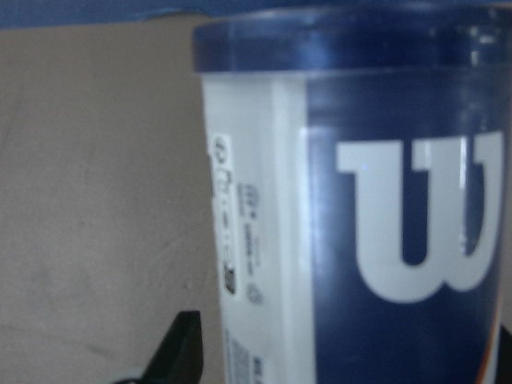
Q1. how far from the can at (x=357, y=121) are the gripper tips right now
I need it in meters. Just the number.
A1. 0.109

